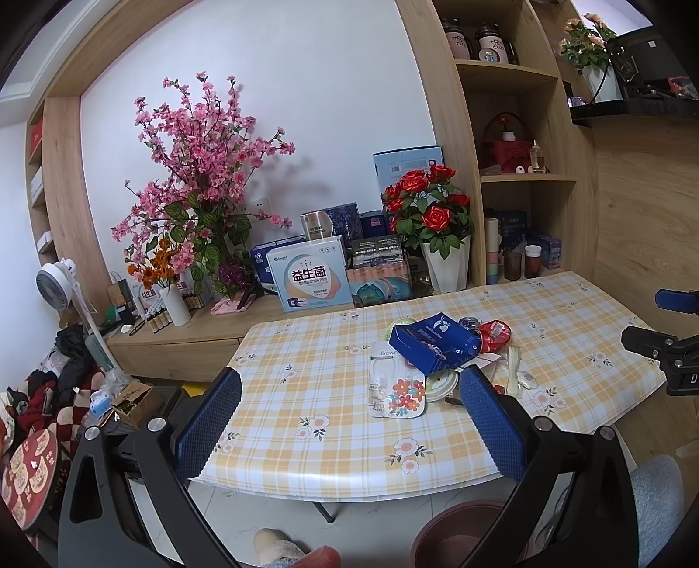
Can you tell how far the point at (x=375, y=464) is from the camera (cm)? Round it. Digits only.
36
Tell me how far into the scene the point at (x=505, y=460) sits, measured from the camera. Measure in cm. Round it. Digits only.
6
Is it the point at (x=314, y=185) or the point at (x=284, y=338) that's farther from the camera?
point at (x=314, y=185)
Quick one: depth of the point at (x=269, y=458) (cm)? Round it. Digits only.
39
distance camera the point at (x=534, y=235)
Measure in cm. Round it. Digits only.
91
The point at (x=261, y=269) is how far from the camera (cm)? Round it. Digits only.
114
